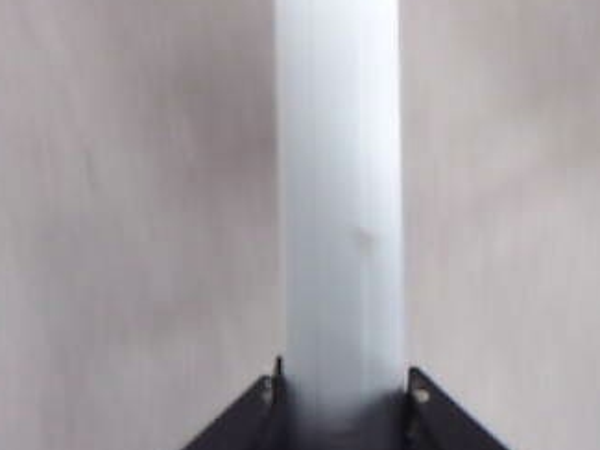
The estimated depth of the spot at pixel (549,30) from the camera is 0.391 meters.
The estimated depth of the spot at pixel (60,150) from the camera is 0.387 meters.
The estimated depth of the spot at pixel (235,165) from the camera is 0.380 meters.
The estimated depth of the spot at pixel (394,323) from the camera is 0.115 meters.
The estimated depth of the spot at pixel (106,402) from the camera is 0.354 meters.
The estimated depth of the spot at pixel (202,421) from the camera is 0.349 meters.
